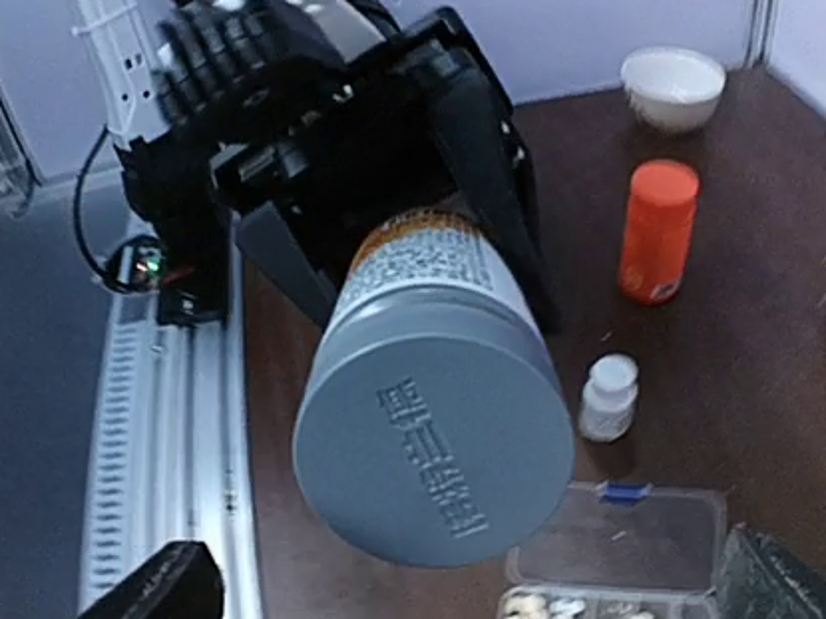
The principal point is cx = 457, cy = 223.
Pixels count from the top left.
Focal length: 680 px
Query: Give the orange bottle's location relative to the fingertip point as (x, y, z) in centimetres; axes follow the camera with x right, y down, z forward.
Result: (15.1, -8.1, 39.8)
